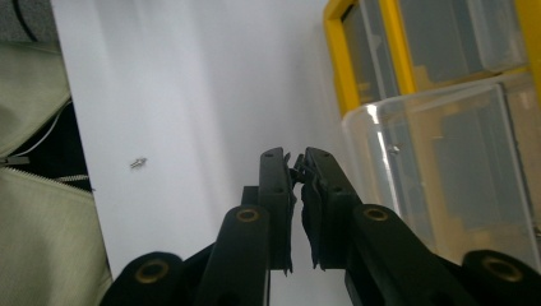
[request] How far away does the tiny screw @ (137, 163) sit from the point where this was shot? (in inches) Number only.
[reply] 11.7
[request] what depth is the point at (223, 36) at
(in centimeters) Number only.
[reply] 31.6
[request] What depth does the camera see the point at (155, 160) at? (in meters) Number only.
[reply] 0.299
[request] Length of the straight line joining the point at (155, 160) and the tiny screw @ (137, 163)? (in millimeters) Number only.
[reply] 19
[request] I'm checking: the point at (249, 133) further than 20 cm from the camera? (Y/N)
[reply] Y.
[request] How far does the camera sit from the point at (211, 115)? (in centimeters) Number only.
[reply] 30.9
